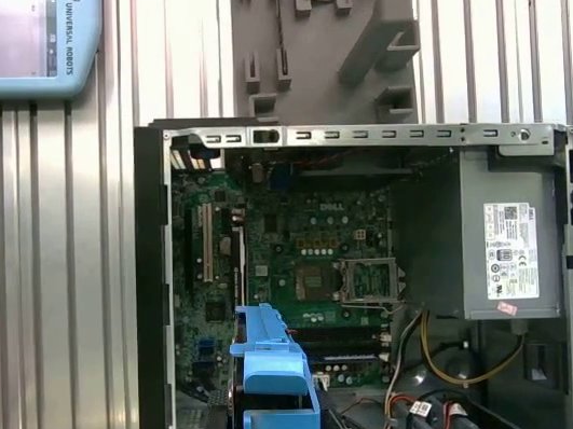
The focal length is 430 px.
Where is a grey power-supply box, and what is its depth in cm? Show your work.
Position in the image: (501, 241)
Opposite edges: (476, 149), (480, 319)
Size in the image = sqrt((480 - 476)^2 + (319 - 149)^2) = 170 px
Physical size: about 13.7 cm
Distance from the camera = focal length * physical size / size in the image = 430 * 13.7 / 170 = 34.7 cm
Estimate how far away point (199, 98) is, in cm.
50.0
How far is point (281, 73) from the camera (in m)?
0.471
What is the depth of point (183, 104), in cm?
50.0
